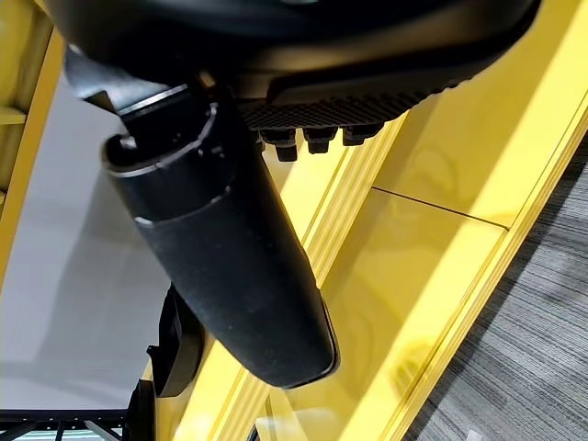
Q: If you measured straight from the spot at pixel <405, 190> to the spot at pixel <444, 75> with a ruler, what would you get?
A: 71.2cm.
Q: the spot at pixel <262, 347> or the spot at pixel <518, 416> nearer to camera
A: The spot at pixel <262, 347>.
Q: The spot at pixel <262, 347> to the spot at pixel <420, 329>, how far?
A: 59.5cm.
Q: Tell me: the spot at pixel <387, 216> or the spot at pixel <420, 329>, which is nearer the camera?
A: The spot at pixel <420, 329>.
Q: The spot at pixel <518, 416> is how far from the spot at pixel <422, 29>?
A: 78.7cm.
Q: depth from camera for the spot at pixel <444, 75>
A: 6.4cm.
